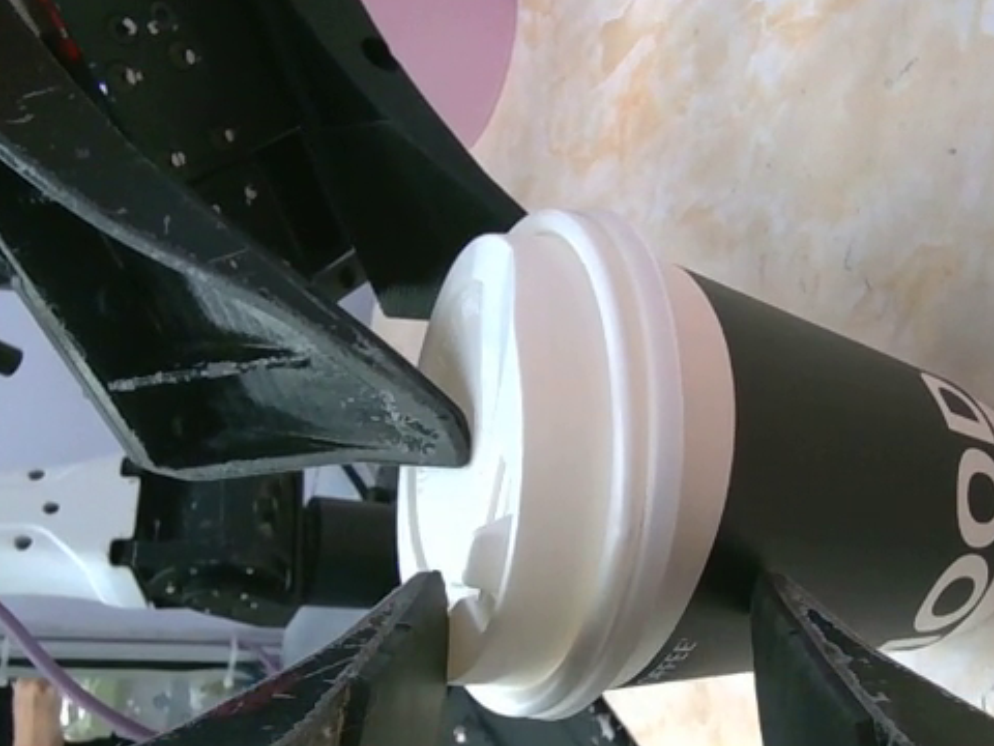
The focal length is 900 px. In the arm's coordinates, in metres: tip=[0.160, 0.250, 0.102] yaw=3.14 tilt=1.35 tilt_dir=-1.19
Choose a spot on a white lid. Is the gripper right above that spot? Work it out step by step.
White lid: at (562, 529)
Going straight down, the gripper lands at: (940, 618)
Error right in the picture ≈ 0.016 m (measured in the arm's xy plane; from this camera angle, the point appears left of the landing spot)
Error up in the picture ≈ 0.006 m
Picture right, in the arm's axes = (cos(yaw), sin(yaw)) = (cos(3.14), sin(3.14)) = (-1.000, 0.002)
Picture up, in the arm's axes = (-sin(yaw), cos(yaw)) = (-0.002, -1.000)
Move = error right × picture right + error up × picture up = 0.016 × (-1.000, 0.002) + 0.006 × (-0.002, -1.000) = (-0.016, -0.006) m
Goal = tip + move = (0.160, 0.250) + (-0.016, -0.006) = (0.144, 0.244) m
Distance to move = √((-0.016)² + (-0.006)²) = 0.017 m
Lined up (within 0.02 m)? 0.017 < 0.02, so yes
